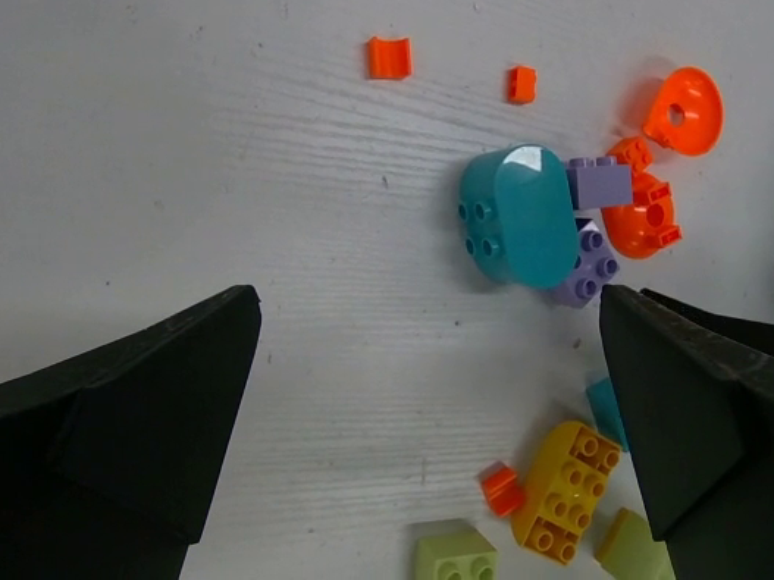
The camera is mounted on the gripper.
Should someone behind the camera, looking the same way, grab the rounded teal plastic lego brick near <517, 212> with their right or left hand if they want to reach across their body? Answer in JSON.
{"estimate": "left"}
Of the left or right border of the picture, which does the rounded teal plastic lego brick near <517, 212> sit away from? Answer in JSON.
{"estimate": "left"}
